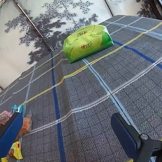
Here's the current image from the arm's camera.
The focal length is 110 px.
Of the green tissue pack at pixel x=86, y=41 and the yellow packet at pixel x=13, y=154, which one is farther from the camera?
The green tissue pack.

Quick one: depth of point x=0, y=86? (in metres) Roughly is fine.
0.68 metres.

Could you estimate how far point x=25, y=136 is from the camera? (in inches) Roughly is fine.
7 inches.

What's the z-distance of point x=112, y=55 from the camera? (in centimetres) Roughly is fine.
25 centimetres.

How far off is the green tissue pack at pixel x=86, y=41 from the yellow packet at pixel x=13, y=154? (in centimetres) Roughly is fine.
32 centimetres.

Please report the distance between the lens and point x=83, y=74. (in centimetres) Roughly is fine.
25 centimetres.

